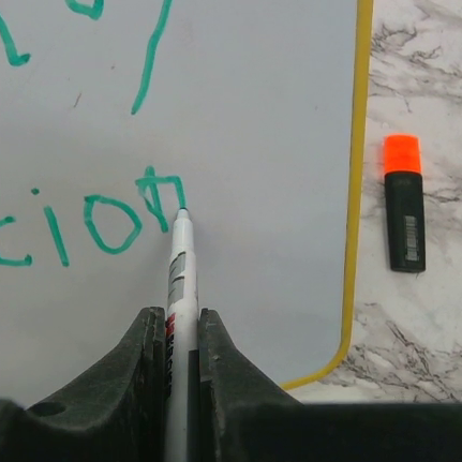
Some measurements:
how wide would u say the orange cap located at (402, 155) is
About 2.5 cm.
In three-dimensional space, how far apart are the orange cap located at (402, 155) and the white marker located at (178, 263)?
About 25.1 cm.
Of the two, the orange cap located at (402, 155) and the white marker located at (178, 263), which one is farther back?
The orange cap.
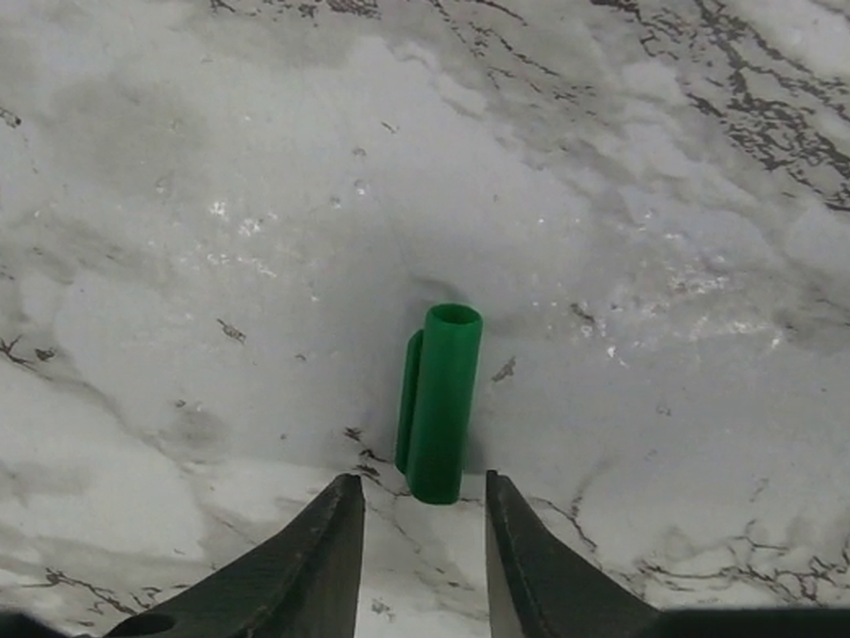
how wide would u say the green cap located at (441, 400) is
About 1.5 cm.
